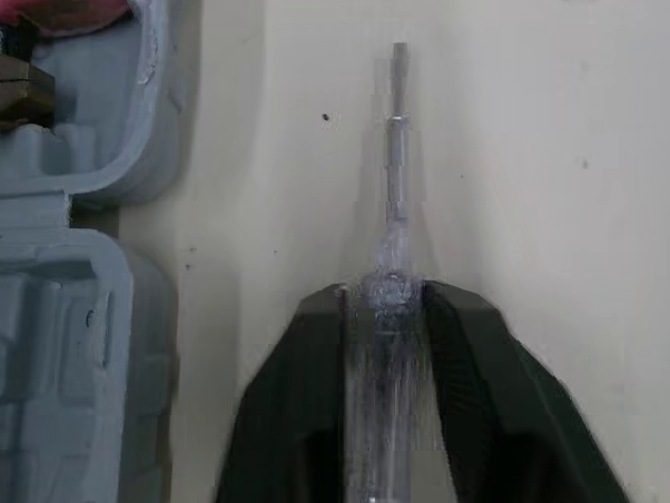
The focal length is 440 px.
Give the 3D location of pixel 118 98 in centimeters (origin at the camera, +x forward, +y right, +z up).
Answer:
(11.9, -5.9, 4.2)

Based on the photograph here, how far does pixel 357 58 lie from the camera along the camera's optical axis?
11.9cm

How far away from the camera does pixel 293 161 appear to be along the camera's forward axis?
116mm

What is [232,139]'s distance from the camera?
12.1 cm

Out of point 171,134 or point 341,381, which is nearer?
point 341,381

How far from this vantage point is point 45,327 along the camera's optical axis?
0.11m

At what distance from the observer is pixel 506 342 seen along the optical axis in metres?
0.07

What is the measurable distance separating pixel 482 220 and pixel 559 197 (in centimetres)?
1.9

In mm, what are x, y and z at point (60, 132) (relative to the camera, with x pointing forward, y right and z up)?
(120, -76, 33)

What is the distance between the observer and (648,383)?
0.09 m

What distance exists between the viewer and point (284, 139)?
0.12m

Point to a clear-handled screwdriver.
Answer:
(397, 155)

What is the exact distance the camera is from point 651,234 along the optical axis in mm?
97

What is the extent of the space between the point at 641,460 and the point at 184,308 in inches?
4.33

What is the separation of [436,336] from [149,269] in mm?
68

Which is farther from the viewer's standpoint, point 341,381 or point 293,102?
point 293,102

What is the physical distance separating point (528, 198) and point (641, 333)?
38mm

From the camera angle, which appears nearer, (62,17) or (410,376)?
(410,376)
